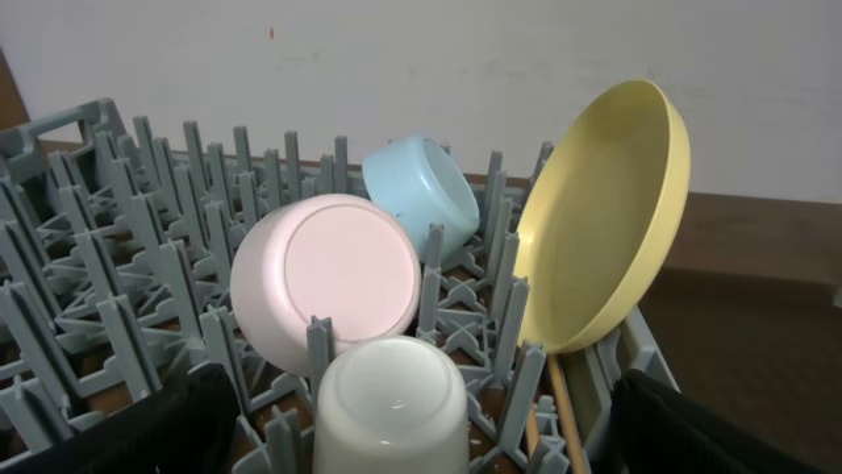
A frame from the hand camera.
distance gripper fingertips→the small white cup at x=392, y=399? 6.6 cm.
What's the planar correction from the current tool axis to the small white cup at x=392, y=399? Left by 1.1 cm, down by 4.9 cm.
